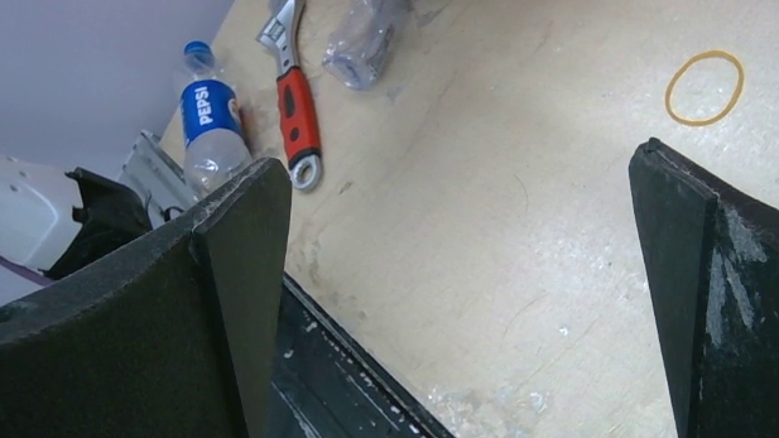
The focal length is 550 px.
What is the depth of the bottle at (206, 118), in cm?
50.0
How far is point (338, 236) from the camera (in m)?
0.455
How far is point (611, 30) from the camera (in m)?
0.384
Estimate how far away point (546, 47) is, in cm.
40.8
